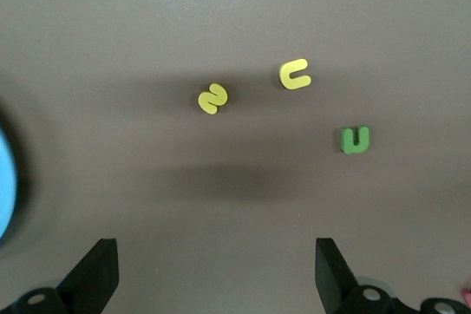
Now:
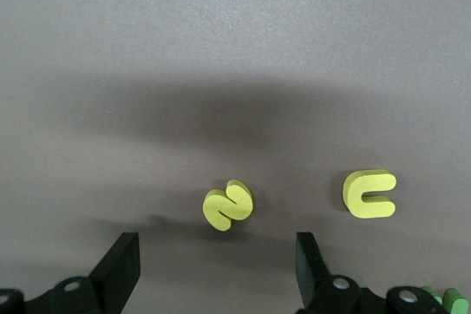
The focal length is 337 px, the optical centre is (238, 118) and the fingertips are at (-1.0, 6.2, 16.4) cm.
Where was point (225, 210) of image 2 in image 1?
[211, 101]
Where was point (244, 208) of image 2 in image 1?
[222, 98]
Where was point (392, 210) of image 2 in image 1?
[309, 80]
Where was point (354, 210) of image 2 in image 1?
[287, 85]
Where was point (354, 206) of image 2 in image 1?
[286, 83]
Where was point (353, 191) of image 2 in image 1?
[283, 73]
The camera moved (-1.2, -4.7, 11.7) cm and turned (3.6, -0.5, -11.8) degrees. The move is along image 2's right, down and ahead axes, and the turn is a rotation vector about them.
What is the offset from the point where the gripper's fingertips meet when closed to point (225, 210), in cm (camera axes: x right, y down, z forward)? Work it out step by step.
Match in image 1: (211, 101)
Lens distortion: small
Without the rotation = (211, 101) rotated by (-3.6, 0.5, 11.8) degrees = (216, 117)
Parallax in y = 117 − 210 = -93 px
Pixels from centre = 117 − 118 = -1 px
Depth = (focal length × move down − pixels from centre × move ahead) ÷ parallax = (337 × (-4.7) − (-1) × 11.7) ÷ (-93) = (-1583.9 − (-11.7)) ÷ (-93) = -1572.2 ÷ (-93) = 16.9 cm
Right of the camera = (x − centre x) × depth ÷ focal length = (225 − 238) × 16.9 ÷ 337 = -0.7 cm
Down from the camera = (y − centre y) × depth ÷ focal length = (210 − 118) × 16.9 ÷ 337 = 4.6 cm
Offset = (right, down, depth) − fingertips = (-0.7, 4.6, 16.9) − (-1.0, 6.2, 16.4) = (0.3, -1.6, 0.5) cm
Would the fingertips close on that exact spot? maybe
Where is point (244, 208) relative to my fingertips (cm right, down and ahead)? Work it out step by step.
Match in image 1: (222, 98)
Lens distortion: small
Without the rotation = (222, 98) rotated by (-3.6, 0.5, 11.8) degrees = (227, 117)
Parallax in y = 117 − 208 = -91 px
Pixels from centre = 117 − 118 = -1 px
Depth = (focal length × move down − pixels from centre × move ahead) ÷ parallax = (337 × (-4.7) − (-1) × 11.7) ÷ (-91) = (-1583.9 − (-11.7)) ÷ (-91) = -1572.2 ÷ (-91) = 17.3 cm
Right of the camera = (x − centre x) × depth ÷ focal length = (244 − 238) × 17.3 ÷ 337 = 0.3 cm
Down from the camera = (y − centre y) × depth ÷ focal length = (208 − 118) × 17.3 ÷ 337 = 4.6 cm
Offset = (right, down, depth) − fingertips = (0.3, 4.6, 17.3) − (-1.0, 6.2, 16.4) = (1.3, -1.6, 0.9) cm
Would the fingertips close on that exact spot? maybe
